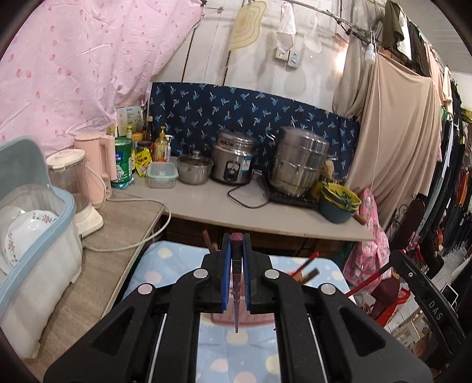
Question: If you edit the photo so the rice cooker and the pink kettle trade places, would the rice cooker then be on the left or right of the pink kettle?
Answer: left

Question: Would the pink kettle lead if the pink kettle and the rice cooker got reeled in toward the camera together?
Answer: yes

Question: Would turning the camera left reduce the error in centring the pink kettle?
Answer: yes

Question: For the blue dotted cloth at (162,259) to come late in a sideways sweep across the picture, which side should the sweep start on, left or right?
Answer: right

